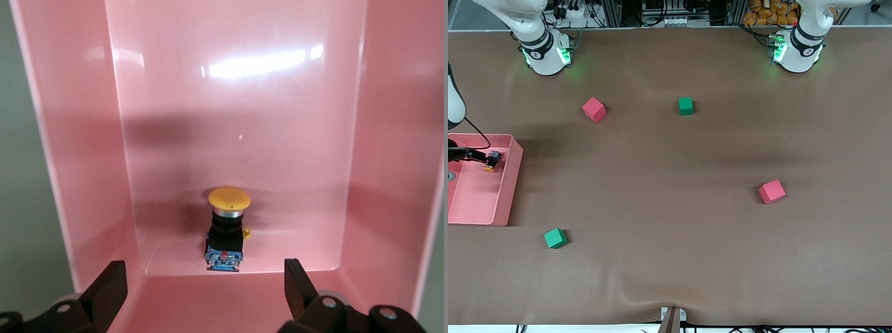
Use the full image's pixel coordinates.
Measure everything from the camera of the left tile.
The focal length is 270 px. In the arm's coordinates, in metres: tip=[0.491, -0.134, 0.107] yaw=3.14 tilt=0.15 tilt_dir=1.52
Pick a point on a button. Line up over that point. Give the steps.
Button: at (226, 232)
Going straight down, the gripper lands at: (211, 207)
Gap right in the image ≈ 0.014 m
Gap up in the image ≈ -0.024 m
Image right, in the arm's axes = (cos(yaw), sin(yaw)) = (cos(3.14), sin(3.14)) = (-1.000, 0.002)
Image up, in the arm's axes = (-sin(yaw), cos(yaw)) = (-0.002, -1.000)
Move = gap right × image right + gap up × image up = 0.014 × (-1.000, 0.002) + (-0.024) × (-0.002, -1.000) = (-0.014, 0.024) m
New position = tip + move = (0.491, -0.134) + (-0.014, 0.024) = (0.477, -0.110) m
Distance to move = √((-0.014)² + 0.024²) = 0.028 m
Lined up to begin with (within 0.02 m)? 0.028 ≥ 0.02, so no
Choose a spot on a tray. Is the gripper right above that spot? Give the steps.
Tray: at (83, 139)
Going straight down, the gripper lands at: (211, 207)
Gap right in the image ≈ -0.089 m
Gap up in the image ≈ 0.071 m
Image right, in the arm's axes = (cos(yaw), sin(yaw)) = (cos(3.14), sin(3.14)) = (-1.000, 0.002)
Image up, in the arm's axes = (-sin(yaw), cos(yaw)) = (-0.002, -1.000)
Move = gap right × image right + gap up × image up = -0.089 × (-1.000, 0.002) + 0.071 × (-0.002, -1.000) = (0.089, -0.071) m
New position = tip + move = (0.491, -0.134) + (0.089, -0.071) = (0.580, -0.205) m
Distance to move = √(0.089² + (-0.071)²) = 0.114 m
Lined up (within 0.02 m)? 0.114 ≥ 0.02, so no
